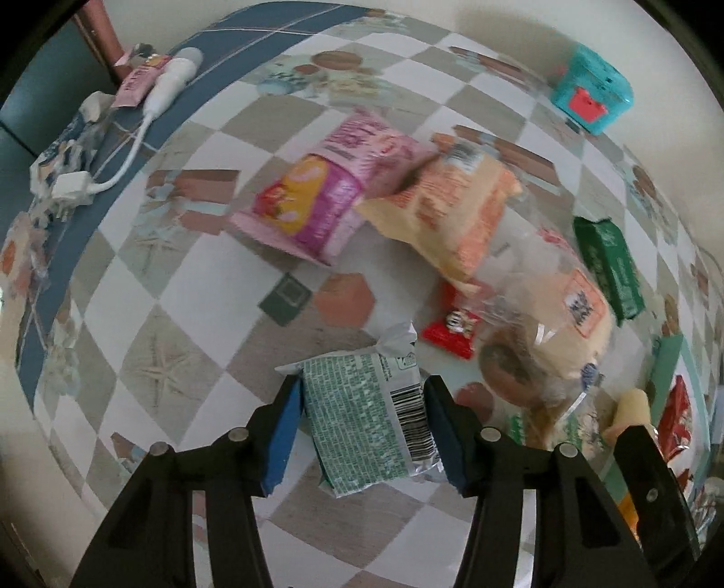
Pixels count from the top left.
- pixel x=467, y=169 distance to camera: 4.5 in
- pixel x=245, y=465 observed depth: 2.6 in
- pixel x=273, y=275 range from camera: 5.7 in
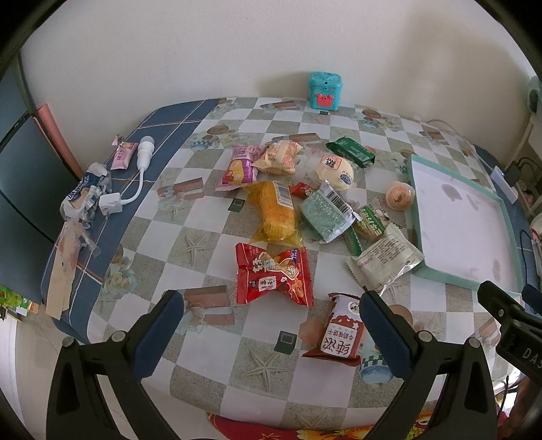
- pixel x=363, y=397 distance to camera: 6.2 in
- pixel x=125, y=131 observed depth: 26.9 in
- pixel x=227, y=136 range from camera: 16.0 in
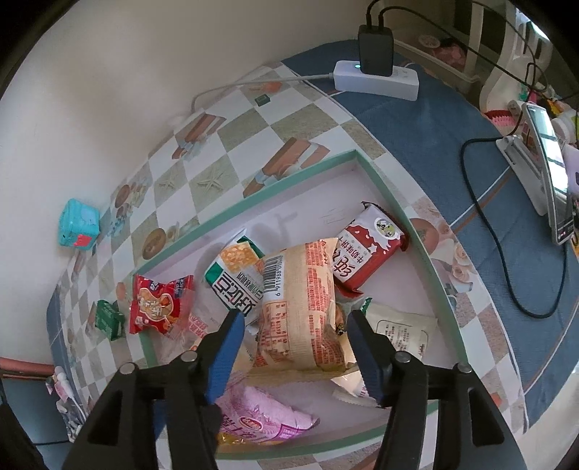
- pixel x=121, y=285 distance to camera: 10.5 in
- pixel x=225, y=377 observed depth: 3.1 in
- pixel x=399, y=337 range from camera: 5.8 in
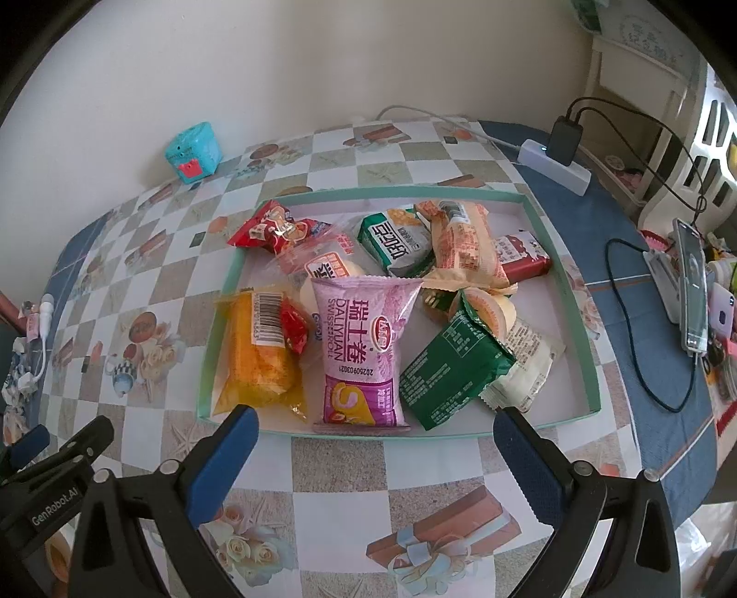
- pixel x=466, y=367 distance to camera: 6.1 in
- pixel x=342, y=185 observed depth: 12.5 in
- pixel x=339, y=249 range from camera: 7.9 in
